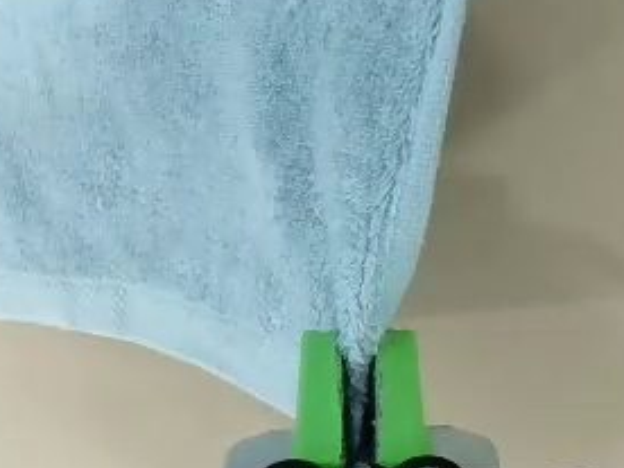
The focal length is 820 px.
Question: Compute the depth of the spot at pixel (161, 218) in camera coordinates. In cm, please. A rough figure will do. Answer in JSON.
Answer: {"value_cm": 24}

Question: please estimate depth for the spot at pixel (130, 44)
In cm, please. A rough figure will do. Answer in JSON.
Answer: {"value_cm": 23}

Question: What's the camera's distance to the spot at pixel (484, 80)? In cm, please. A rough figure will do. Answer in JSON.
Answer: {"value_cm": 20}

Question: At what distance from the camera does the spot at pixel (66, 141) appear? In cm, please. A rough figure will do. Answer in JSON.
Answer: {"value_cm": 25}

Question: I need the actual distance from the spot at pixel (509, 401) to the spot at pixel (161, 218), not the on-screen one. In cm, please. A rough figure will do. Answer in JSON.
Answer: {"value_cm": 12}

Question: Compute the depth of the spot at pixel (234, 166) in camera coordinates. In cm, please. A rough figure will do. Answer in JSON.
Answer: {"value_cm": 23}

